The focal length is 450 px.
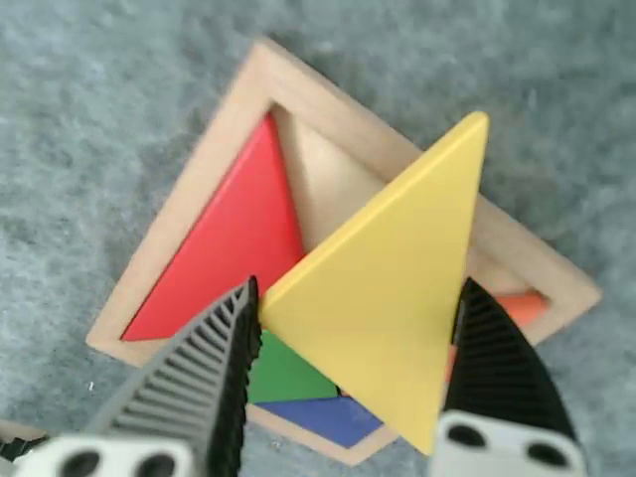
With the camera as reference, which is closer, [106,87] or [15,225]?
[106,87]

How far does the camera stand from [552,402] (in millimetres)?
78

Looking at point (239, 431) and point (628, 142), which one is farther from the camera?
point (628, 142)

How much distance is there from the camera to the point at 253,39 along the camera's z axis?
110 millimetres

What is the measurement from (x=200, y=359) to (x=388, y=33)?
0.086 metres

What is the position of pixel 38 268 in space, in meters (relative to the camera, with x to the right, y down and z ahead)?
(-0.094, 0.010, 0.152)

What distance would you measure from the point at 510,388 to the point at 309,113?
0.246 feet

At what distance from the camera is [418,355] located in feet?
0.374

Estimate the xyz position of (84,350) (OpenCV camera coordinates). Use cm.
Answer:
(-8.9, 4.2, 17.3)

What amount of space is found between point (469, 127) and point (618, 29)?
0.050 meters

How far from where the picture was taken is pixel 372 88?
0.376 feet

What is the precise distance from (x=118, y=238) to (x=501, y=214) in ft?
0.381

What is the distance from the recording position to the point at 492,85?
4.45 inches

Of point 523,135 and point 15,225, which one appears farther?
point 15,225

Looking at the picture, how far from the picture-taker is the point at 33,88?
0.119 m

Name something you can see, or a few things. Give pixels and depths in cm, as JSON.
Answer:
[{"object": "red triangle", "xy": [224, 249], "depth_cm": 13.3}, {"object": "yellow triangle", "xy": [388, 318], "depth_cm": 10.9}]

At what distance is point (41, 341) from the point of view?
17.1cm

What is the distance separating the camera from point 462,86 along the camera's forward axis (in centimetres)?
11.3
